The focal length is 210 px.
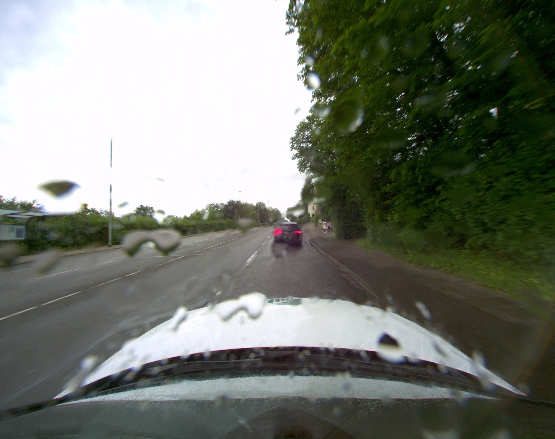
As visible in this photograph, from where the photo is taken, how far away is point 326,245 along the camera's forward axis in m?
11.8

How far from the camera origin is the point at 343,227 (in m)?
14.3

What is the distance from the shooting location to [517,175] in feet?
11.1

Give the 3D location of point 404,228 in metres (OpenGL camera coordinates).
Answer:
(4.51, -0.32, -7.33)

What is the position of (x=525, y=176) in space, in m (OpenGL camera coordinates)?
(3.99, 0.68, -3.28)

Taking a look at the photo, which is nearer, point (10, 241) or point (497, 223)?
point (497, 223)

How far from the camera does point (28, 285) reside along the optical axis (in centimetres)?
601

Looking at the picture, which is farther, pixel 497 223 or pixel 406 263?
pixel 406 263

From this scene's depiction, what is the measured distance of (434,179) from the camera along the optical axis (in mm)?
6304

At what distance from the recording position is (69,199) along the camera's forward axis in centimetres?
6521

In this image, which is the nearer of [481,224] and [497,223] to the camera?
[497,223]

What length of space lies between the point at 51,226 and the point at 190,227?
66.0ft

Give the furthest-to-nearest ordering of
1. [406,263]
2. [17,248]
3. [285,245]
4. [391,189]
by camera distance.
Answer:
[17,248] > [285,245] > [391,189] > [406,263]

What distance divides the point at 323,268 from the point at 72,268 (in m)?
10.1

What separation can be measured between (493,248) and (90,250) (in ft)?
72.9

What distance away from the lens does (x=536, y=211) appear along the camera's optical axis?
304 centimetres

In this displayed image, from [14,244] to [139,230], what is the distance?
31.0ft

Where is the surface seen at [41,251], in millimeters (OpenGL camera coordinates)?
(-16066, -2133, -14654)

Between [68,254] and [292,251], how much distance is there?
1512 centimetres

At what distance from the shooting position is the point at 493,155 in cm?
366

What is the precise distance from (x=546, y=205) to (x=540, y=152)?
0.76m

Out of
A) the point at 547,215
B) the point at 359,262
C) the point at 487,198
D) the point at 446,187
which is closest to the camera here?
the point at 547,215

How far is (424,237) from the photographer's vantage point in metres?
6.03
